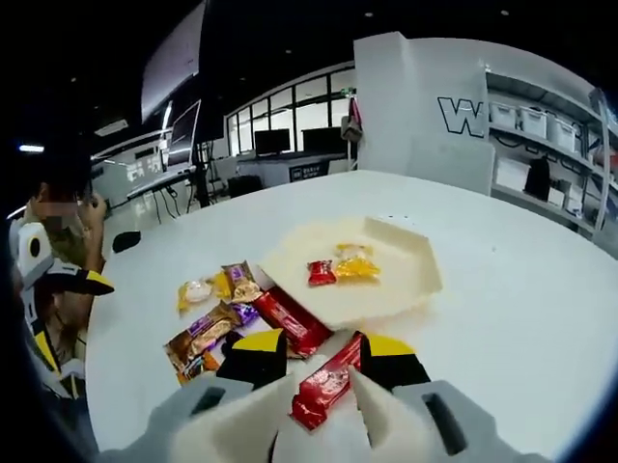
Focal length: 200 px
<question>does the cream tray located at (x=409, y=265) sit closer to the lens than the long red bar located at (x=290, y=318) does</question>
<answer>No</answer>
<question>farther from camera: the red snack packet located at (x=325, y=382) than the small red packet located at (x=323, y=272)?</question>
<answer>No</answer>
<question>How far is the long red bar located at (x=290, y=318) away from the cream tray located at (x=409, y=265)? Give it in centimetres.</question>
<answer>About 17 cm</answer>
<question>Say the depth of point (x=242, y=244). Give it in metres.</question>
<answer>About 0.34 m</answer>
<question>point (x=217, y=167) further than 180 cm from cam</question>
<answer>Yes</answer>
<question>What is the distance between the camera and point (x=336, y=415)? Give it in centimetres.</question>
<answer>About 10 cm</answer>
